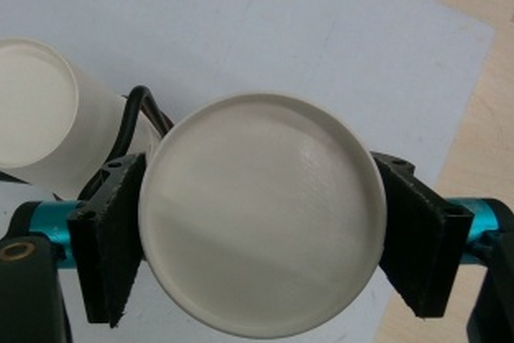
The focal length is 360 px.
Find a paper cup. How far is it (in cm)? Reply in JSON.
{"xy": [32, 115], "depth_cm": 14.0}
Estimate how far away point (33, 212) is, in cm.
8.7
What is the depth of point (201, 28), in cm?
28.5
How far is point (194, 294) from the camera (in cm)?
9.1
